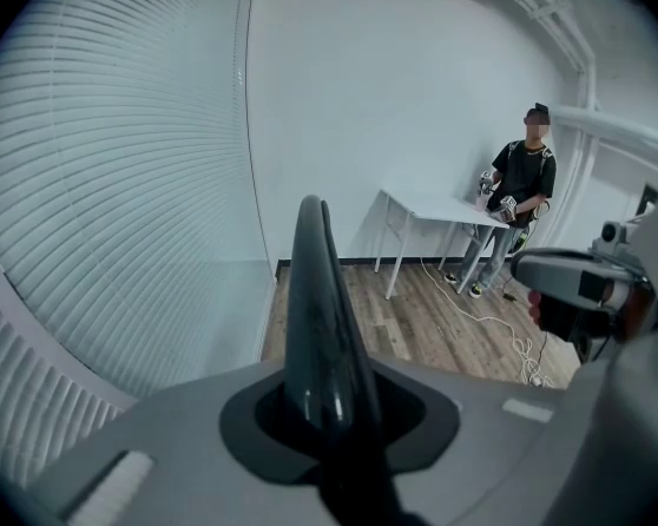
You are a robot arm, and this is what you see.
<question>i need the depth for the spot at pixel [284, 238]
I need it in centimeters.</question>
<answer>145.8 centimeters</answer>
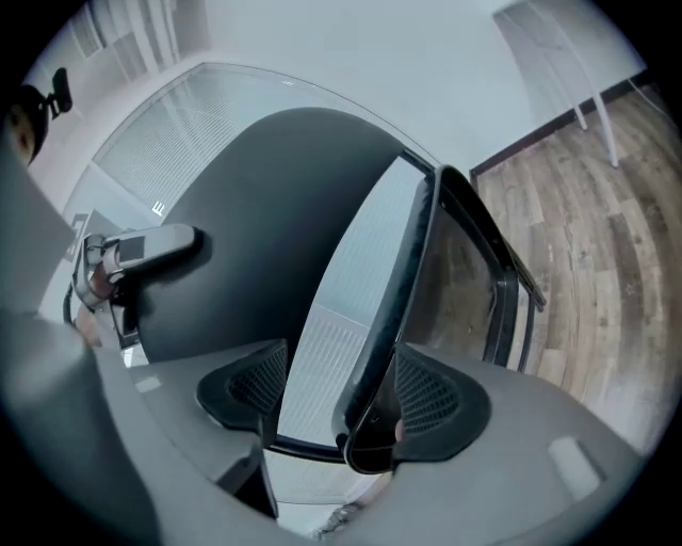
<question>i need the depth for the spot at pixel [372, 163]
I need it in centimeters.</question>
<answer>17.9 centimeters</answer>
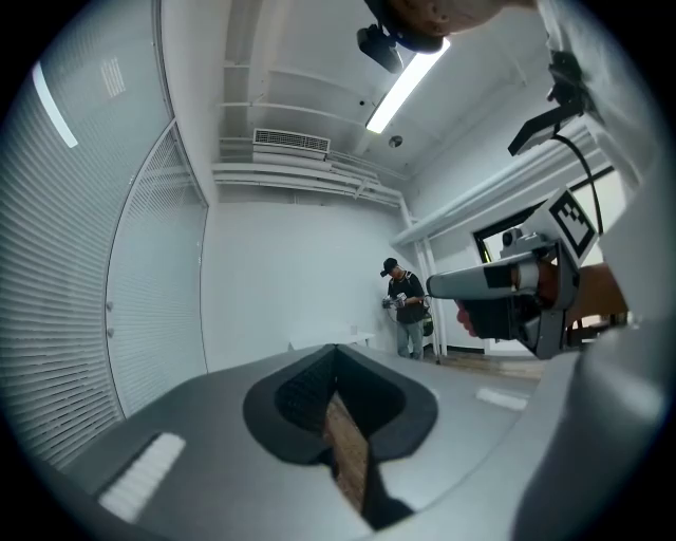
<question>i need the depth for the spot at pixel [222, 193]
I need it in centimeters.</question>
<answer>173.1 centimeters</answer>
